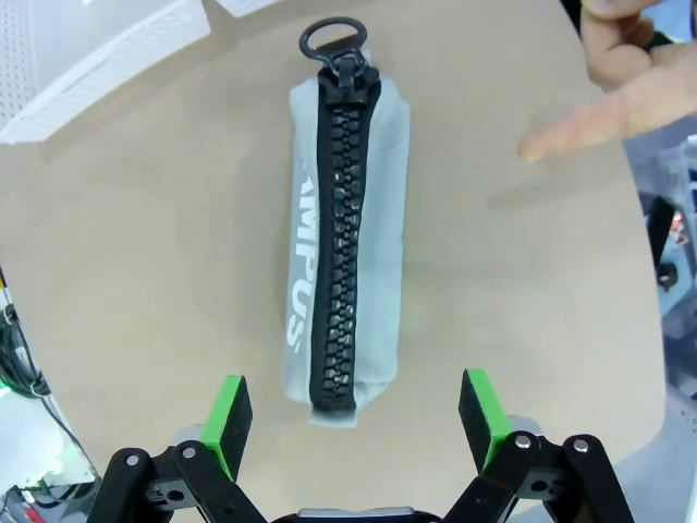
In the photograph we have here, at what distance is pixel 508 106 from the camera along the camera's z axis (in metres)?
0.268

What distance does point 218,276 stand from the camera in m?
0.295

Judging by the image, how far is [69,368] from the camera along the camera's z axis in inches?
12.39

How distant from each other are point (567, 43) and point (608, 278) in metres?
0.202

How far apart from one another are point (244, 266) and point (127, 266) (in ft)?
0.347

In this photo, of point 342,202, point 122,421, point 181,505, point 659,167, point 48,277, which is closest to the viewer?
point 181,505

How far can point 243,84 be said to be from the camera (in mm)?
271

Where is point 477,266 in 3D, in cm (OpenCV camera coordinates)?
(9.7, -0.2, 28.8)

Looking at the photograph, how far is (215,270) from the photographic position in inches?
11.60

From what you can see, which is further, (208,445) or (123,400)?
(123,400)

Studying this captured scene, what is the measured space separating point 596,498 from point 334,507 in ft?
1.046

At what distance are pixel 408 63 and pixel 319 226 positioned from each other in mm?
161

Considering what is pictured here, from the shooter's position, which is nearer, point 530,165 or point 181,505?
point 181,505

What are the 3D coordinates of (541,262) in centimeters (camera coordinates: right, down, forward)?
(15.1, -0.6, 28.6)

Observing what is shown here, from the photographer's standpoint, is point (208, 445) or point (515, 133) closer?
point (208, 445)

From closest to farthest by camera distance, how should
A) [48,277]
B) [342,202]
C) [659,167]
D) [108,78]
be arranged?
[342,202] < [108,78] < [48,277] < [659,167]

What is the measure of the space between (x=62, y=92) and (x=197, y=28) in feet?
0.372

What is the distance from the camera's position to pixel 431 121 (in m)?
0.272

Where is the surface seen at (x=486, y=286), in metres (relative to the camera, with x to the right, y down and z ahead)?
(0.105, 0.013, 0.291)

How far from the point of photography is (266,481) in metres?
0.325

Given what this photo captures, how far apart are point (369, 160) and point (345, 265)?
5.5 centimetres

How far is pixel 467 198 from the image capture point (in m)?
0.281

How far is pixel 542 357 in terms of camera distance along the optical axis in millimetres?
299
